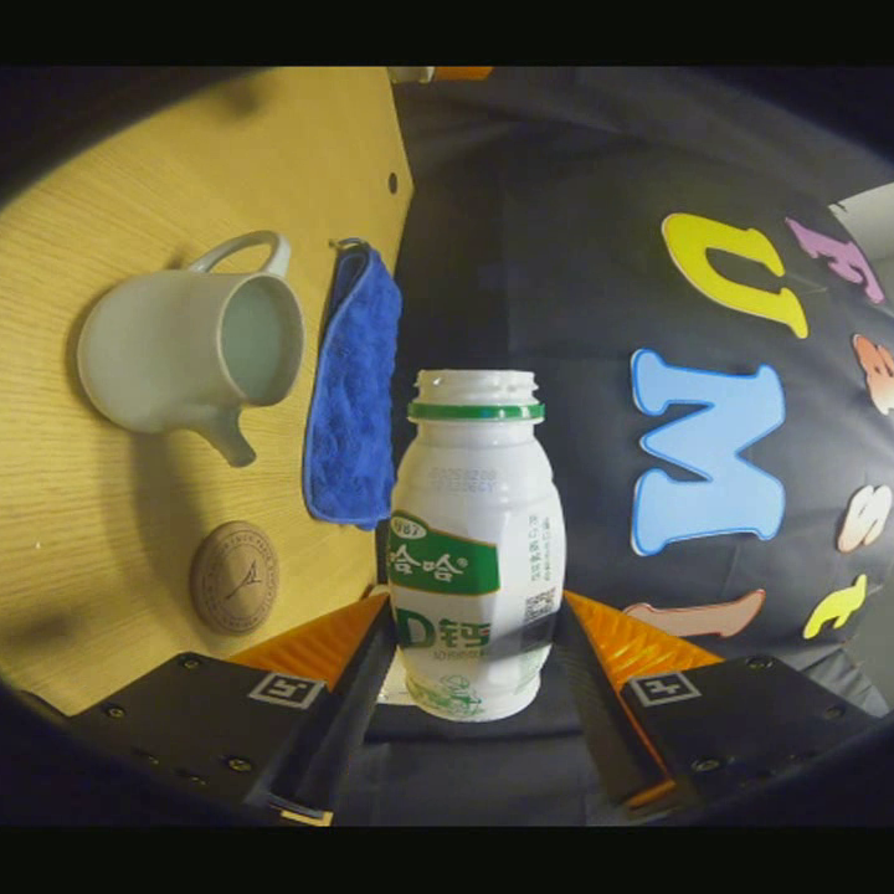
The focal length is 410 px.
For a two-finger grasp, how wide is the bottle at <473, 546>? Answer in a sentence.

The bottle at <473, 546> is approximately 5.4cm in width.

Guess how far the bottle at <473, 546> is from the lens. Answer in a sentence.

The distance from the camera to the bottle at <473, 546> is 10.6cm.

